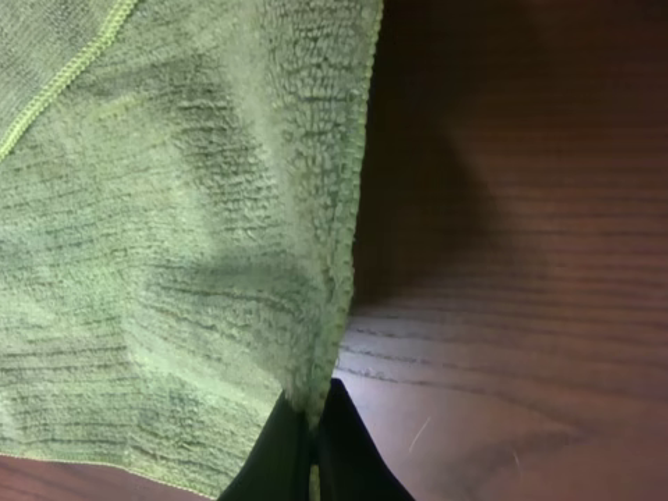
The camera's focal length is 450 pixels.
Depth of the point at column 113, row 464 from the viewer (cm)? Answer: around 21 centimeters
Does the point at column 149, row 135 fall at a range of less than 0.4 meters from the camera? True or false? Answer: true
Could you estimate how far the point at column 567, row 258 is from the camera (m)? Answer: around 0.16 meters
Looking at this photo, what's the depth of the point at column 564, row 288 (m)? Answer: around 0.16 meters
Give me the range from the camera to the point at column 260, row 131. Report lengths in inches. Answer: around 5 inches
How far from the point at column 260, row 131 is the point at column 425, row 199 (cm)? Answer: around 6 centimeters
